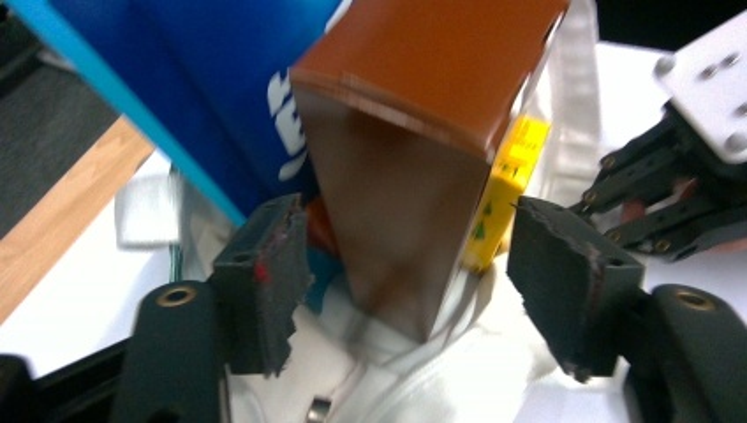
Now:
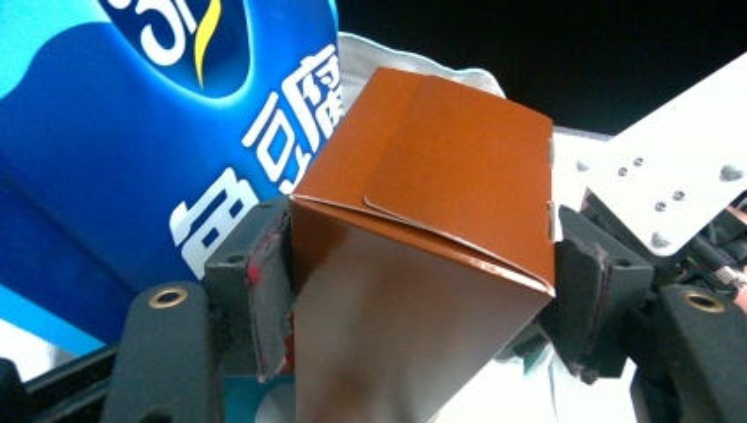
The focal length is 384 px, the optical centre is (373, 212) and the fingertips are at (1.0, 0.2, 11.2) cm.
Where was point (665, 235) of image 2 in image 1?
[741, 138]
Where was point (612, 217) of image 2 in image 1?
[686, 122]
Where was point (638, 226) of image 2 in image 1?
[715, 131]
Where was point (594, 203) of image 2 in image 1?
[673, 108]
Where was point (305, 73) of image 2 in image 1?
out of view
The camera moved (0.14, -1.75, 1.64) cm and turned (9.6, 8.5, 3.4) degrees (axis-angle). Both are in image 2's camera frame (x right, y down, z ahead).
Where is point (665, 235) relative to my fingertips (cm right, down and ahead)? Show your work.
In image 1: (741, 138)
Lens distortion: small
Without the rotation = (741, 138) rotated by (-9.6, -8.5, -3.4) degrees = (636, 191)
Disparity in y = 191 - 235 = -44 px
Pixels from centre = 191 - 212 = -21 px
Depth = (focal length * move down - pixels from centre * move ahead) / disparity = (384 * (-1.75) - (-21) * 1.64) / (-44) = (-672 - (-34.44)) / (-44) = -637.56 / (-44) = 14.5 cm
Right of the camera = (x - centre x) * depth / focal length = (665 - 373) * 14.5 / 384 = 11.0 cm
Down from the camera = (y - centre y) * depth / focal length = (235 - 212) * 14.5 / 384 = 0.9 cm
From the fingertips = (right, down, depth) - fingertips = (11.0, 0.9, 14.5) - (1.0, 0.2, 11.2) = (10.0, 0.7, 3.3) cm
Between the fingers? no
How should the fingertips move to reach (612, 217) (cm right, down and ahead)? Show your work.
In image 1: (686, 122)
Lens distortion: small
Without the rotation = (686, 122) rotated by (-9.6, -8.5, -3.4) degrees = (591, 179)
Disparity in y = 179 - 217 = -38 px
Pixels from centre = 179 - 212 = -33 px
Depth = (focal length * move down - pixels from centre * move ahead) / disparity = (384 * (-1.75) - (-33) * 1.64) / (-38) = (-672 - (-54.12)) / (-38) = -617.88 / (-38) = 16.3 cm
Right of the camera = (x - centre x) * depth / focal length = (612 - 373) * 16.3 / 384 = 10.1 cm
Down from the camera = (y - centre y) * depth / focal length = (217 - 212) * 16.3 / 384 = 0.2 cm
From the fingertips = (right, down, depth) - fingertips = (10.1, 0.2, 16.3) - (1.0, 0.2, 11.2) = (9.1, 0.0, 5.1) cm
Between the fingers? no
